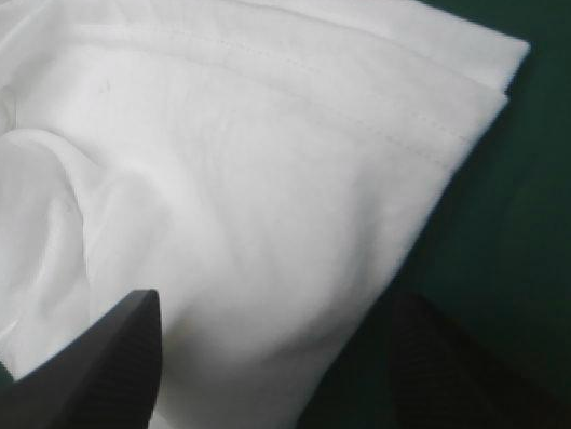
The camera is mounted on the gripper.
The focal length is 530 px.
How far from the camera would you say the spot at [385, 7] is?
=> 5.1 in from the camera.
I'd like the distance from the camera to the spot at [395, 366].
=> The spot at [395, 366] sits about 4.6 in away.
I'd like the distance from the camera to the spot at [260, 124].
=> The depth is 5.5 in.
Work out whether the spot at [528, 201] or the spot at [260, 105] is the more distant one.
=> The spot at [260, 105], I'd say.
